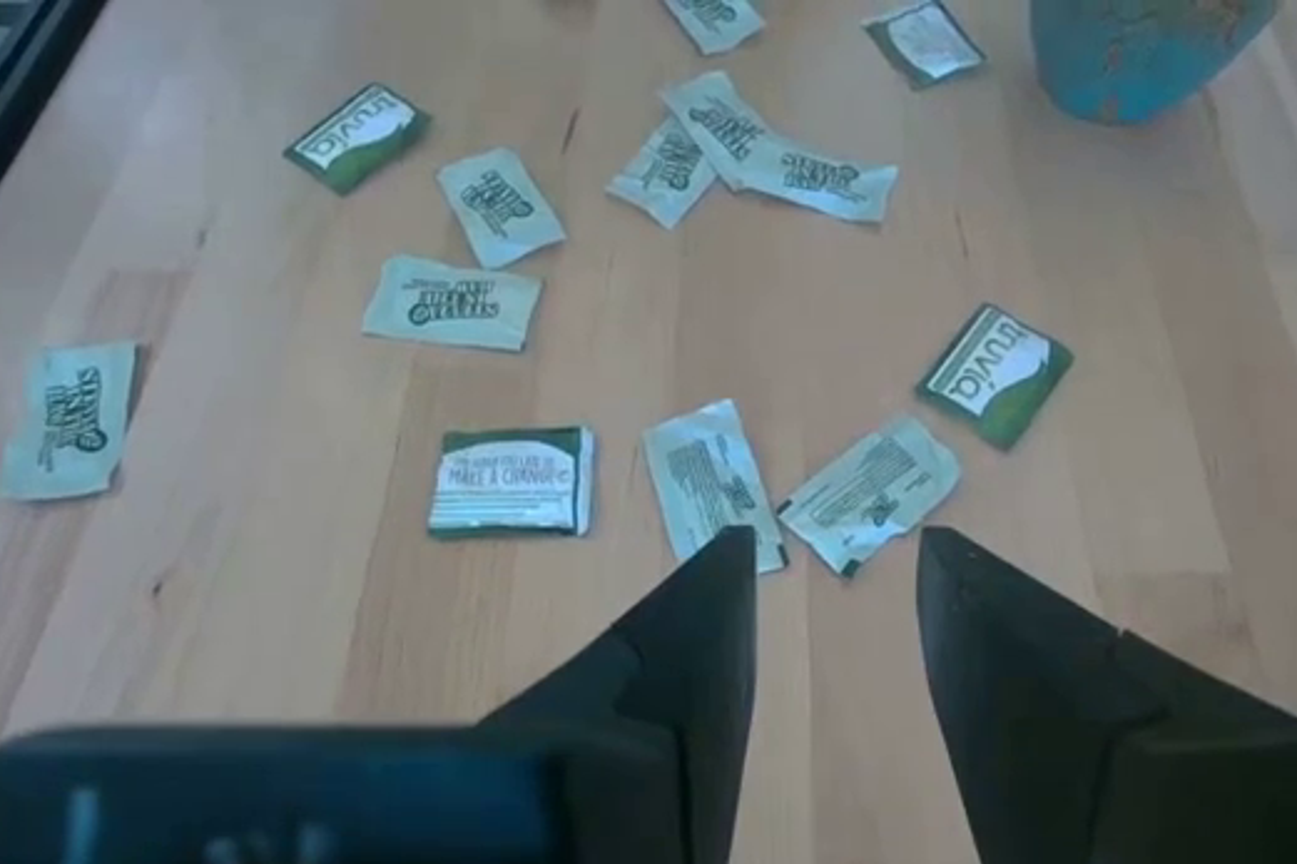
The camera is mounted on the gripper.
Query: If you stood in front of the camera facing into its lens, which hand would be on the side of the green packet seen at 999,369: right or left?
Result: left
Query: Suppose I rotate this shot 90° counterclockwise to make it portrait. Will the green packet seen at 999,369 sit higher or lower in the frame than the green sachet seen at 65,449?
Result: higher
